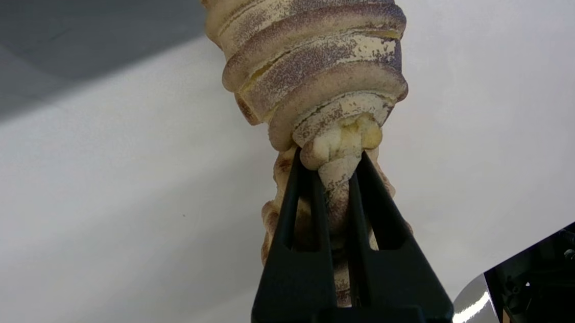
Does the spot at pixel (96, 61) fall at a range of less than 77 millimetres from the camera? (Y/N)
N
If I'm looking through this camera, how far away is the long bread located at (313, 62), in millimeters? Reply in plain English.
From where the picture was taken, the long bread located at (313, 62) is about 92 millimetres away.
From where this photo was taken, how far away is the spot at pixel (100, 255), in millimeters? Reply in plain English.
Relative to the camera, the spot at pixel (100, 255) sits at a depth of 187 millimetres.
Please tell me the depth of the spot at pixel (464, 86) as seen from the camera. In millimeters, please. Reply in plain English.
Looking through the camera, the spot at pixel (464, 86) is about 208 millimetres away.
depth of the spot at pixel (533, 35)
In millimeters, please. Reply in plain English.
Seen from the camera, the spot at pixel (533, 35) lies at a depth of 212 millimetres.
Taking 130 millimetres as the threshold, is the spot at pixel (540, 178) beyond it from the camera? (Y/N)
Y
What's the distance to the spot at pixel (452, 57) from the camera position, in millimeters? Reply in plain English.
The spot at pixel (452, 57) sits 205 millimetres from the camera.
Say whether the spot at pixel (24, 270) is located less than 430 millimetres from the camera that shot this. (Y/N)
Y
